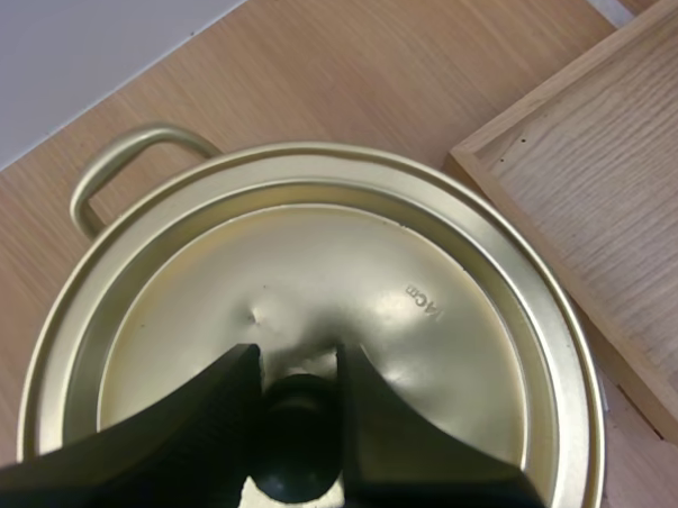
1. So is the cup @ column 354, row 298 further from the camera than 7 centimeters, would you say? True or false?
no cup visible
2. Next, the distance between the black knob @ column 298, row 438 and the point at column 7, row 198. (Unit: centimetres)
roughly 22.9 centimeters
